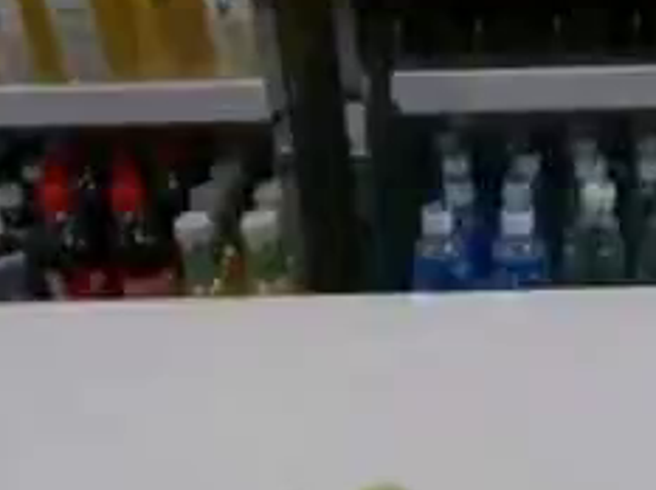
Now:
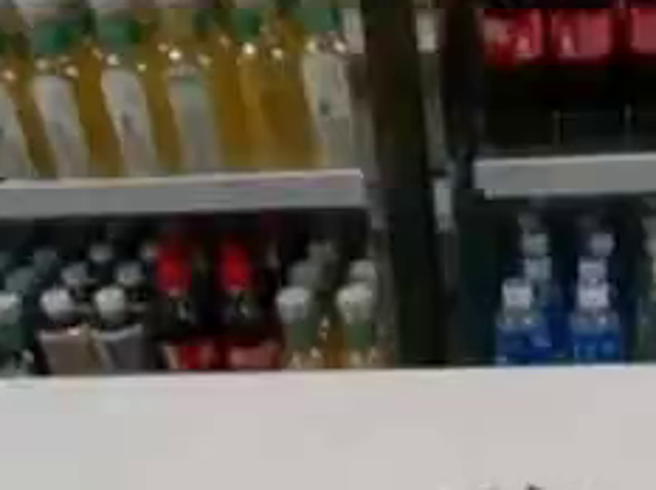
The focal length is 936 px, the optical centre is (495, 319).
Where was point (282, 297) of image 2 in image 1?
[181, 222]
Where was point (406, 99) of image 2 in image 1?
[314, 7]
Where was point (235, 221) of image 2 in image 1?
[125, 137]
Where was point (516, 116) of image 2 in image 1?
[436, 24]
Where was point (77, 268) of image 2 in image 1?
out of view
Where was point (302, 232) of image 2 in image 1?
[206, 153]
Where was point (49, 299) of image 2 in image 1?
out of view
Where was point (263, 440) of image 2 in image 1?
[139, 381]
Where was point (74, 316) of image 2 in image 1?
out of view
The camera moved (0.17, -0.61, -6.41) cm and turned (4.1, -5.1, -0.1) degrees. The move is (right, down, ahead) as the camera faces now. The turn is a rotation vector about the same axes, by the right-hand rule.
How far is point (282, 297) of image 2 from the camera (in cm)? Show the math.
In image 1: (181, 222)
Lens distortion: small
With the camera's turn undone = (181, 222) rotated by (-4.1, 5.1, 0.1) degrees = (273, 290)
Parallax in x = 273 - 282 = -9 px, too small to triangulate
Depth by eye ≈ 105.9 cm
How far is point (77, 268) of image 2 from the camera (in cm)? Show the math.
In image 1: out of view, so can't triangulate
Depth by eye ≈ 115.7 cm
